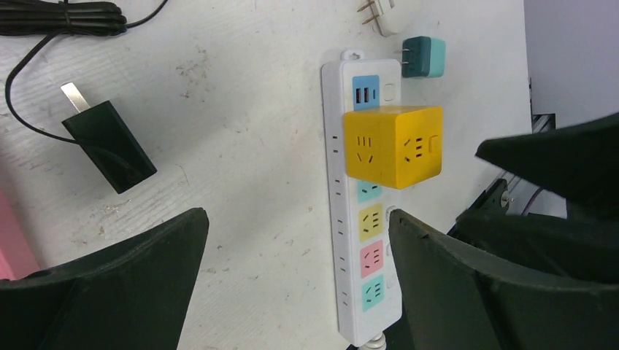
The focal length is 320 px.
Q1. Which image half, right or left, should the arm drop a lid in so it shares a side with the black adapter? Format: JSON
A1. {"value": "left"}

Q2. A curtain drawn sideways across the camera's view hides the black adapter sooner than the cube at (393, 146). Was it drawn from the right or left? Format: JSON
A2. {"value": "left"}

